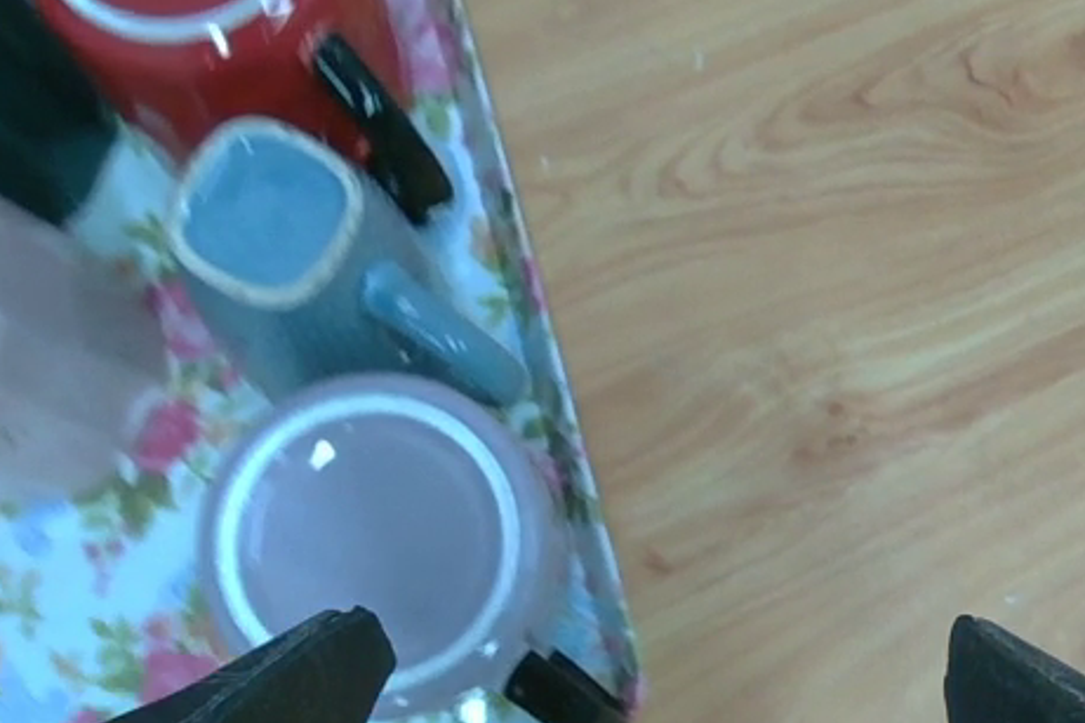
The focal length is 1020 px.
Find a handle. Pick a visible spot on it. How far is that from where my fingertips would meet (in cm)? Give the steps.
Where the fingertips would meet: at (651, 633), depth ≈ 14.9 cm
Handle: at (431, 328), depth ≈ 26.4 cm
Ahead = object depth - fingertip depth = 26.4 - 14.9 = 11.5 cm
Right of the fingertips ≈ -5.8 cm
Down from the fingertips ≈ -6.5 cm
Distance = sqrt(ahead^2 + right^2 + down^2) = sqrt(11.5^2 + (-5.8)^2 + (-6.5)^2) = 14.4 cm
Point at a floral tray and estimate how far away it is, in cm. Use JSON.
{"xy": [57, 634], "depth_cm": 31.3}
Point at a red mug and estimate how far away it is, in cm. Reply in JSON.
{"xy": [196, 22], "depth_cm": 24.8}
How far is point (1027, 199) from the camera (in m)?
0.349
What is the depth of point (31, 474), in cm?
28.8
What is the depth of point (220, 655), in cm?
31.5
